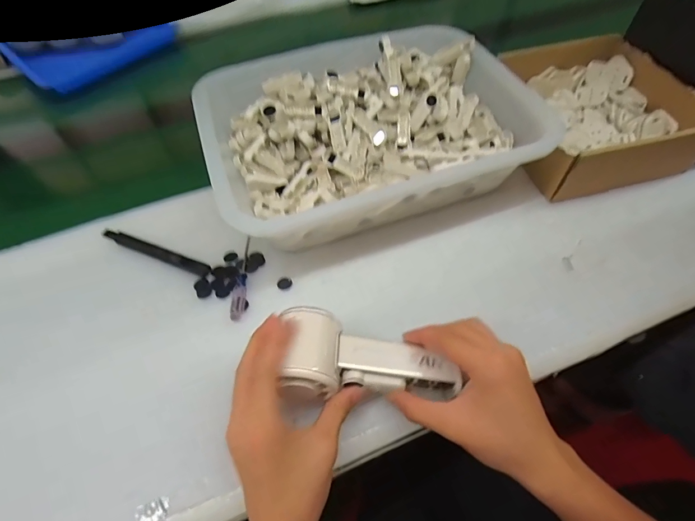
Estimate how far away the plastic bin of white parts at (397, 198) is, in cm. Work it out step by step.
Edges: (215, 200), (558, 115)
Actual size across the line of sight ≈ 42.1 cm
Size in the image = √((558 − 215)² + (200 − 115)²) = 353 px
Focal length ≈ 390 px
Depth = focal length × actual size / size in the image = 390 × 42.1 / 353 = 46.5 cm
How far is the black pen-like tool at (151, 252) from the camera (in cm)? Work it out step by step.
Edges: (103, 232), (210, 273)
Actual size across the line of sight ≈ 12.3 cm
Size in the image = √((210 − 103)² + (273 − 232)²) = 115 px
Depth = focal length × actual size / size in the image = 390 × 12.3 / 115 = 41.7 cm
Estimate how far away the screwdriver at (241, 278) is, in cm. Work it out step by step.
Edges: (246, 238), (240, 319)
Actual size across the line of sight ≈ 8.3 cm
Size in the image = √((246 − 240)² + (319 − 238)²) = 81 px
Depth = focal length × actual size / size in the image = 390 × 8.3 / 81 = 40.0 cm
